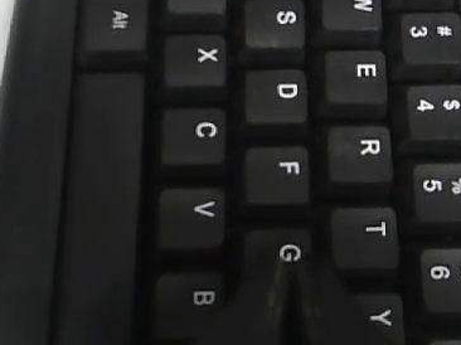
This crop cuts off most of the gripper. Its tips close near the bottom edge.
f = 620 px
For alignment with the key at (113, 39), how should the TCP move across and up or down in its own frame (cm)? 4.1 cm to the left and 4.8 cm up
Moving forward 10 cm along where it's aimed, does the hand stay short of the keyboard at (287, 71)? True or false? false
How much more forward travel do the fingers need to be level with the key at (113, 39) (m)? 0.049 m
